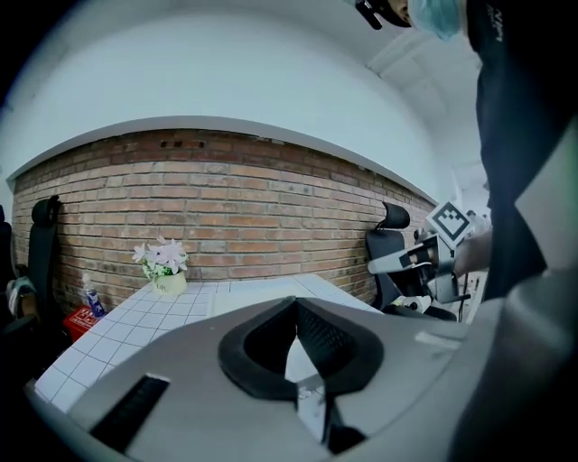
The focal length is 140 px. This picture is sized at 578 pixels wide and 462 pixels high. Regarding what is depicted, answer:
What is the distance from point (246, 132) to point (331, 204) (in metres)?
0.59

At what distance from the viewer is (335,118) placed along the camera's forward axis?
61.3 centimetres

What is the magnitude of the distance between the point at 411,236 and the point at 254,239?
1574 millimetres

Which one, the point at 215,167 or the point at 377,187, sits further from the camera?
the point at 377,187

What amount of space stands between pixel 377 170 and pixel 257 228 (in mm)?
898

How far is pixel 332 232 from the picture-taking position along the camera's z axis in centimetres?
77.6

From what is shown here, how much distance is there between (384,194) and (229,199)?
1.12 metres

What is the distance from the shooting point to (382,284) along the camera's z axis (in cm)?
69.6

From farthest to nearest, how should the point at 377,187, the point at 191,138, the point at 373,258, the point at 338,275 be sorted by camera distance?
the point at 377,187, the point at 338,275, the point at 373,258, the point at 191,138

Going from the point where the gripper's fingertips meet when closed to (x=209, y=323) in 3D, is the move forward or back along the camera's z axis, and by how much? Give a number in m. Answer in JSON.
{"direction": "back", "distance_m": 0.047}

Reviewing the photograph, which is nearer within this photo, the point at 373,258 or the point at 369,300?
the point at 373,258

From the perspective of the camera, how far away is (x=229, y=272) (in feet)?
1.89

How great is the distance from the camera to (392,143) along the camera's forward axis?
0.83 meters

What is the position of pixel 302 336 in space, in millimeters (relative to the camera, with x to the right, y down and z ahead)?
(9, 85, 94)

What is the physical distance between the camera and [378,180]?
942 millimetres

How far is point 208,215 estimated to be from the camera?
53.8cm

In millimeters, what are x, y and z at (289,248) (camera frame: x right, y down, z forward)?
(-5, 91, 679)

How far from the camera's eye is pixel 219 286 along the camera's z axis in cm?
50.8

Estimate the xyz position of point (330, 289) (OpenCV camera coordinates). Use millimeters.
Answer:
(168, 244, 528)

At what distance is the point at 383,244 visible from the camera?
2.606 feet

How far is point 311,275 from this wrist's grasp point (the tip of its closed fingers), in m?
0.62

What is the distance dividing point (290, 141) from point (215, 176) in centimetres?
39.5

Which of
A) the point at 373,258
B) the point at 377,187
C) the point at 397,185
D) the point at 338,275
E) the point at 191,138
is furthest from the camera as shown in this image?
the point at 397,185

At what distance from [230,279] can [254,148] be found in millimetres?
635

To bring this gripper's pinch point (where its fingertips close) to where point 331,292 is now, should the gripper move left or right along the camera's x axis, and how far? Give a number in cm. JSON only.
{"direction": "right", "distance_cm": 15.4}

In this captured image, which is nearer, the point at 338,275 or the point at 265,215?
the point at 265,215

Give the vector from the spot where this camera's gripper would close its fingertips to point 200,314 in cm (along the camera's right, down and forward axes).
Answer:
(-26.5, 18.9, 20.4)
